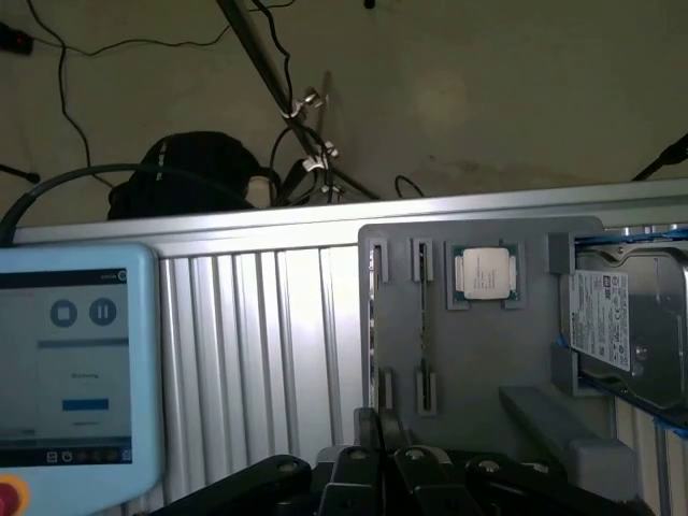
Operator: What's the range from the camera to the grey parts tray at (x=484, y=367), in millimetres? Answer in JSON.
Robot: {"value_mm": 361}
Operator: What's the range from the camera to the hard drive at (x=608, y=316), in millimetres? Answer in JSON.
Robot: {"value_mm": 280}
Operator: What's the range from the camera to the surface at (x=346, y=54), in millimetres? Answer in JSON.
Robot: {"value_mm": 1231}
